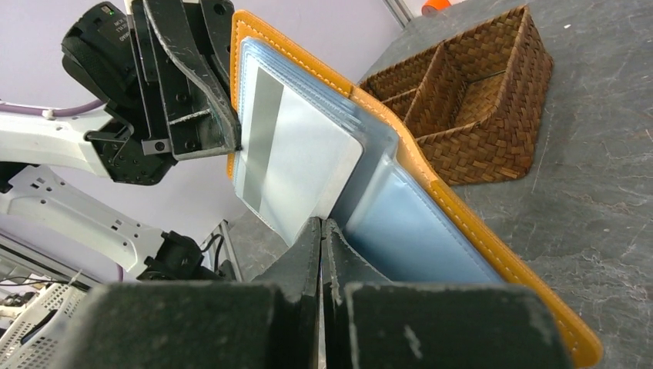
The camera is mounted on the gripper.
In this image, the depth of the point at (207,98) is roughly 0.177m.
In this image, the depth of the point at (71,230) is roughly 0.440m.
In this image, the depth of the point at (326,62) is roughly 0.857m.
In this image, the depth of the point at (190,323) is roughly 0.032m.
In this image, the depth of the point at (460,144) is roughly 0.316m.
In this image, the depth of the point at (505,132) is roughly 0.295m.
